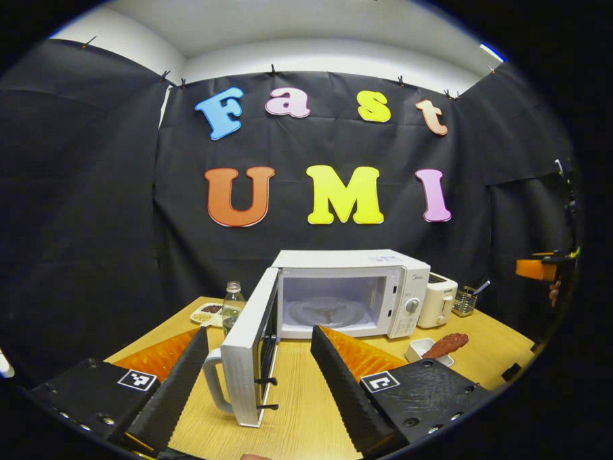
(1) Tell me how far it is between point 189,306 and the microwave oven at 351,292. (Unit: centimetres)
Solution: 58.4 cm.
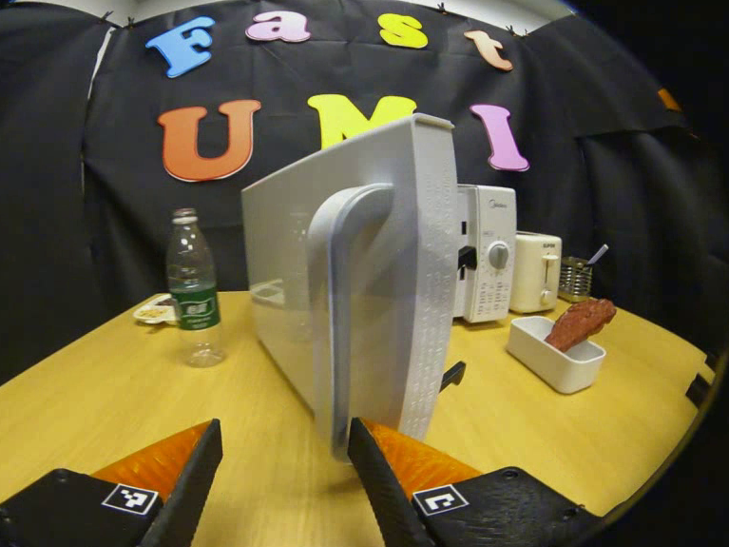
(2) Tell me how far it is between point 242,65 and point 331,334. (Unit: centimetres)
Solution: 107.0 cm.
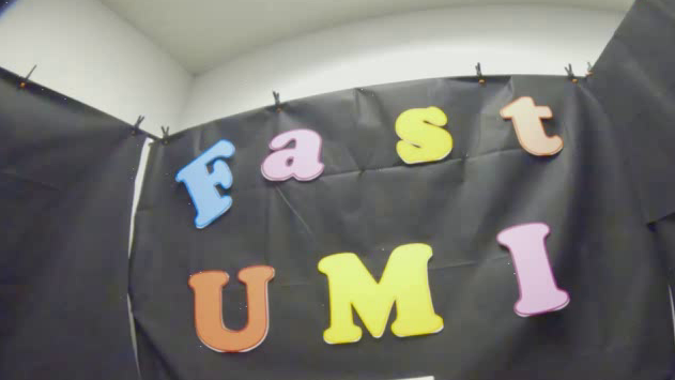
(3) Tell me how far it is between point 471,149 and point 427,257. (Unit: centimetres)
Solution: 46.7 cm.
